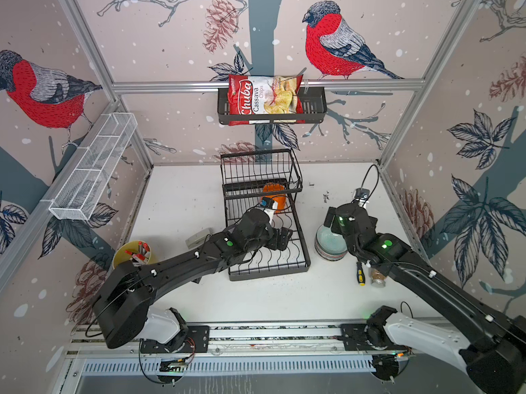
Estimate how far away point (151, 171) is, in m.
1.254
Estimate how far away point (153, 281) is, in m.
0.450
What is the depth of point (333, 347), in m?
0.736
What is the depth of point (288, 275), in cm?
86.8
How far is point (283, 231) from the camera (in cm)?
71.4
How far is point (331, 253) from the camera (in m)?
0.812
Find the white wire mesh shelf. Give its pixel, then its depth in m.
(111, 132), 0.910 m
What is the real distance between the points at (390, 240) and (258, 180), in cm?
65.2
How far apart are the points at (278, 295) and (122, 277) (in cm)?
55.6
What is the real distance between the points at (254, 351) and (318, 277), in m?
0.316
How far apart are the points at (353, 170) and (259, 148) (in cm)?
47.2
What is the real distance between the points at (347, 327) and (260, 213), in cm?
47.6
